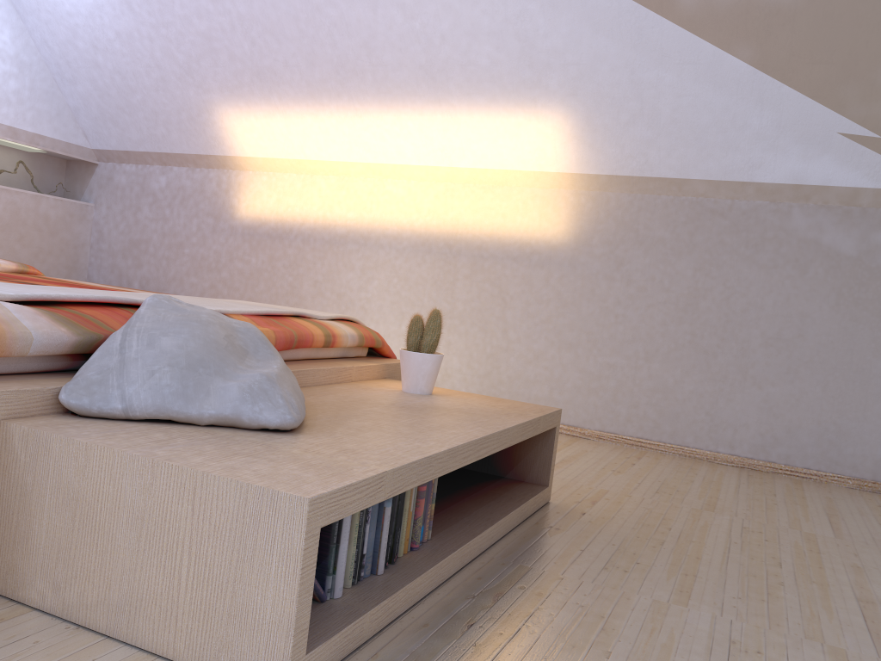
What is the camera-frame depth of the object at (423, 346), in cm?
243.2
